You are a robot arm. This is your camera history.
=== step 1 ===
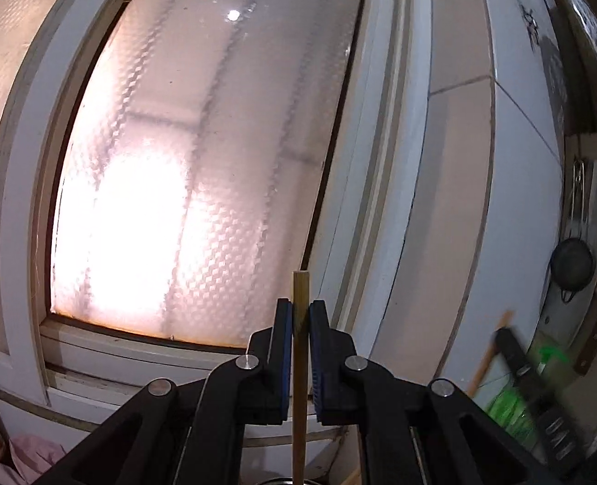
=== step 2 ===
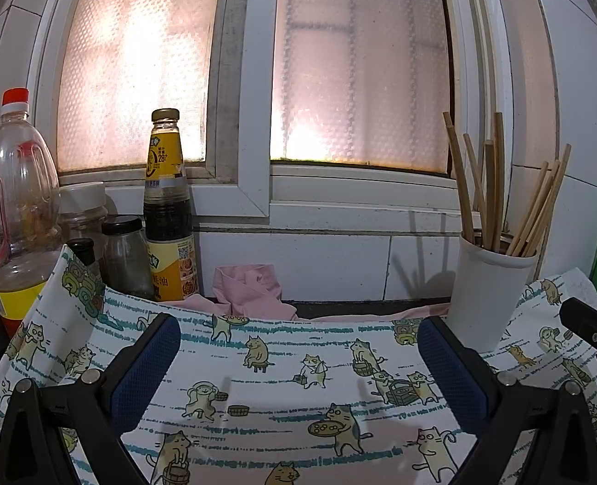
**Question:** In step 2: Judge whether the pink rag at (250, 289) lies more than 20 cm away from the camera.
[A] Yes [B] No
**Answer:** A

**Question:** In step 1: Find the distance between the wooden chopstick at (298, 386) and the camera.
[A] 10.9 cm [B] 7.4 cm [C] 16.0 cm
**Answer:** A

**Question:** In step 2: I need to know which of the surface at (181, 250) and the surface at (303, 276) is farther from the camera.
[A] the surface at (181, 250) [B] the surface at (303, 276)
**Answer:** B

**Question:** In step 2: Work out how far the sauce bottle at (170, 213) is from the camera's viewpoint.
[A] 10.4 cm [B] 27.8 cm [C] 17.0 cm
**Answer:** B

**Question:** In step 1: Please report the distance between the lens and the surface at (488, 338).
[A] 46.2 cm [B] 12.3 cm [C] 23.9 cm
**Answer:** C

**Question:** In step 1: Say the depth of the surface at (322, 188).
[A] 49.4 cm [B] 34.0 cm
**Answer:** B

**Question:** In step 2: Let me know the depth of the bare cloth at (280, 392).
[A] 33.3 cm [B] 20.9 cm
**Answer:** B

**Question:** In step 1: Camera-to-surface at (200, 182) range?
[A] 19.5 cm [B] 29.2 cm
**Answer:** B

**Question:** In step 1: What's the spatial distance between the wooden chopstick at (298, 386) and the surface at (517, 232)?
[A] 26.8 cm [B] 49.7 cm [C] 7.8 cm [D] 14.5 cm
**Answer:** A

